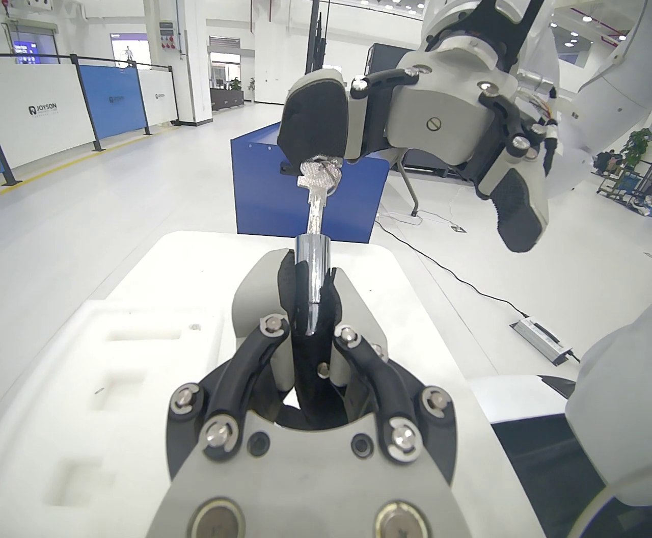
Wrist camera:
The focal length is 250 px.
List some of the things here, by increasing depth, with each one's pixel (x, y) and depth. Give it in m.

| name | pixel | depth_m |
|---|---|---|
| white foam tray | [82, 445] | 0.217 |
| blue barrier panel | [268, 201] | 0.678 |
| white power adapter | [543, 340] | 1.211 |
| blue barrier panel | [113, 96] | 3.338 |
| white barrier panel | [157, 87] | 4.250 |
| black cabinet | [220, 98] | 5.954 |

